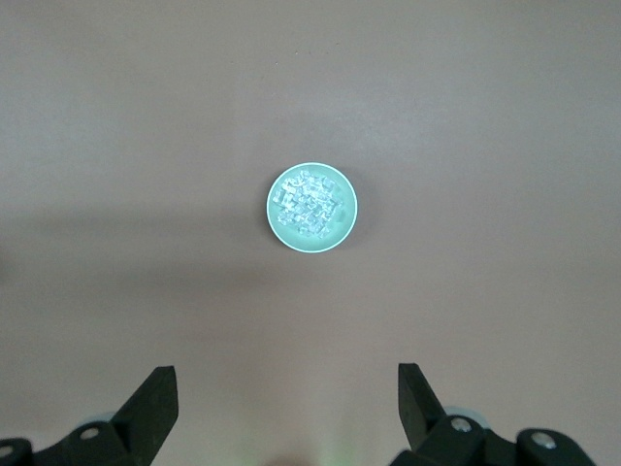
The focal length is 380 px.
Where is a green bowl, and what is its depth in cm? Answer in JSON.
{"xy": [342, 223], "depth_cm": 58.5}
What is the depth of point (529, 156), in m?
0.603
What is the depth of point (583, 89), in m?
0.585
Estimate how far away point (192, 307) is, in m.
0.636
